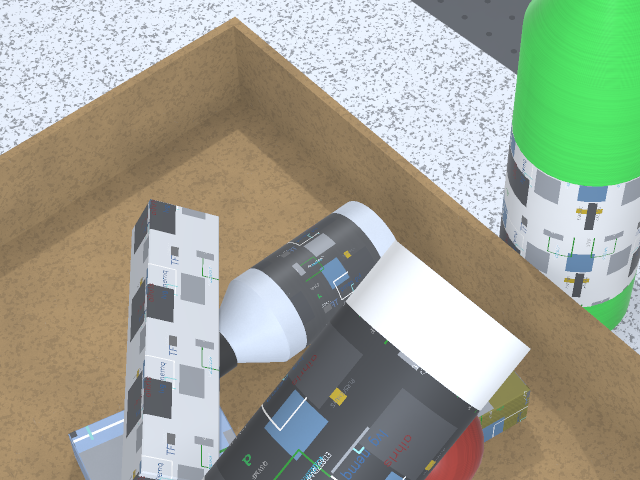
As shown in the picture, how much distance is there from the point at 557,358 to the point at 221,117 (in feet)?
1.018

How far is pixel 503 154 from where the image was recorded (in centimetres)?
105.8

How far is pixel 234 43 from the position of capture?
1050 millimetres

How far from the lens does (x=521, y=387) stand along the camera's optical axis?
89.6 centimetres

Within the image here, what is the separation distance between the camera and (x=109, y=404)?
0.935 meters

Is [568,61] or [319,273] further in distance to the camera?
[319,273]

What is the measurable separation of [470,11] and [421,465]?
147.1 cm

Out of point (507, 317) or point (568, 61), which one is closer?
point (568, 61)

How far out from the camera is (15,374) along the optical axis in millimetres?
951

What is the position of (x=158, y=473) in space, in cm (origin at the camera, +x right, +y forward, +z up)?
(-8.6, 80.2, -12.4)

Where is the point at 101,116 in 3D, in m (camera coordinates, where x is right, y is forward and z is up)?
(-0.145, 1.002, 0.082)

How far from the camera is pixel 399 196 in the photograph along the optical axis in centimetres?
97.8

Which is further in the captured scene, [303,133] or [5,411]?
[303,133]

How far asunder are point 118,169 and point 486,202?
0.255 meters

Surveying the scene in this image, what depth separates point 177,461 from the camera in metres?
0.812

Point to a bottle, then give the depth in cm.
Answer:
(299, 287), 91.6 cm

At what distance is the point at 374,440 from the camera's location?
72.8 centimetres

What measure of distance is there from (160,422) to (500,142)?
365 mm
